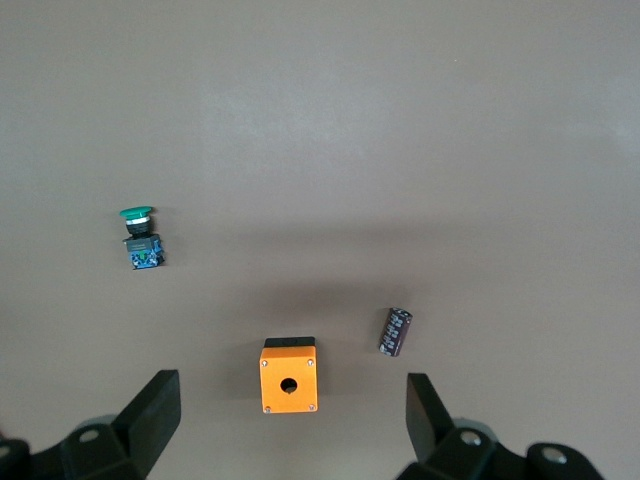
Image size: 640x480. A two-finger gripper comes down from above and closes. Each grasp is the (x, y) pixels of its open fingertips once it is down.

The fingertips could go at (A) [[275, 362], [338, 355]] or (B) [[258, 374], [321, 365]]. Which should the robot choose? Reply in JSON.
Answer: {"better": "B", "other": "finger_hits_object"}

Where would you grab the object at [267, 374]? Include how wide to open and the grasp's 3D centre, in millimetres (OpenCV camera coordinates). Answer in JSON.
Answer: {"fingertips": [[257, 374], [323, 371]], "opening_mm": 90, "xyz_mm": [-44, 181, 530]}

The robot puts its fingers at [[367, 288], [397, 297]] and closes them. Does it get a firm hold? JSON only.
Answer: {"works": false, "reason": "misses"}

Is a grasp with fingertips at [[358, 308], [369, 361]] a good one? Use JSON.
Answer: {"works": false, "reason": "misses"}

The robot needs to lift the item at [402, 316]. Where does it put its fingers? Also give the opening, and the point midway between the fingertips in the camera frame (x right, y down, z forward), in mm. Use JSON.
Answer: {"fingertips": [[377, 325], [409, 333]], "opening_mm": 47, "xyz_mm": [101, 125, 550]}

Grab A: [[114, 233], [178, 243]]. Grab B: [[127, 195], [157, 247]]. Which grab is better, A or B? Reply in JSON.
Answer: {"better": "A", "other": "finger_hits_object"}

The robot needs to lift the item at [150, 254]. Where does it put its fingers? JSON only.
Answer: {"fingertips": [[121, 247], [167, 226]]}

